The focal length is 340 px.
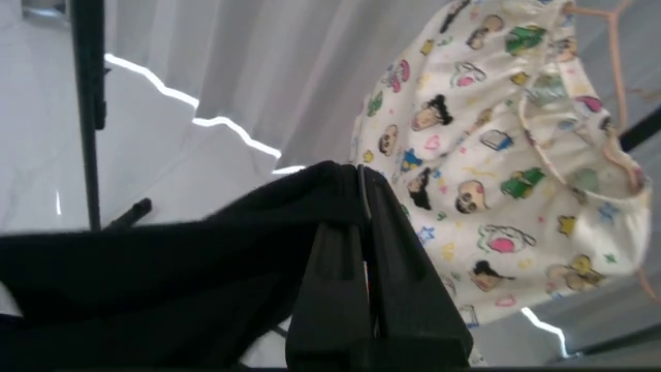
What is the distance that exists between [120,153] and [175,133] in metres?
0.229

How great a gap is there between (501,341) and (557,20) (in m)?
1.451

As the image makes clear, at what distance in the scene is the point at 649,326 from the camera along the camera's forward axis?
50.24 inches

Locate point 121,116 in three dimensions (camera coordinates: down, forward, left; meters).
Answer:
(-0.267, 1.284, 0.800)

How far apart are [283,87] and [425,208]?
3.292ft

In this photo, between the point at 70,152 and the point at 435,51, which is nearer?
the point at 435,51

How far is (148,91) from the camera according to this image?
142.9 centimetres

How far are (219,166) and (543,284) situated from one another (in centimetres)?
121.2

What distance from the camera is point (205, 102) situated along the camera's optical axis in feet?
4.679

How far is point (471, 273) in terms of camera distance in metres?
0.402

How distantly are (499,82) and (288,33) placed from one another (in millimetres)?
963

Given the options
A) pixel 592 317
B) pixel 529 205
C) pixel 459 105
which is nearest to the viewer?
pixel 529 205

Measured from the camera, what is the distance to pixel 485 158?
38.3 centimetres

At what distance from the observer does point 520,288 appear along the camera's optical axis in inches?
14.30

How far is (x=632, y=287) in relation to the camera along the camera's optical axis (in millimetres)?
1304

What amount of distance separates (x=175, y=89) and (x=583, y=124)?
1.519 meters

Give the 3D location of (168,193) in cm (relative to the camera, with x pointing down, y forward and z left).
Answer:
(2.9, 117.0, 55.9)

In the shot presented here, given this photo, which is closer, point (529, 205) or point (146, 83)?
point (529, 205)

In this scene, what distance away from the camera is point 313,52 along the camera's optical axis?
47.16 inches

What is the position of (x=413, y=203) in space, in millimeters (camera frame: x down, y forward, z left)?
(25, 473, -121)

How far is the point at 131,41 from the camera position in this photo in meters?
1.401

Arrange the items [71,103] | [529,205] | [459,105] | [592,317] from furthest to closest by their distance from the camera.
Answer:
[592,317], [71,103], [459,105], [529,205]

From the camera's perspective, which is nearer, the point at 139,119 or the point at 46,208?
the point at 46,208
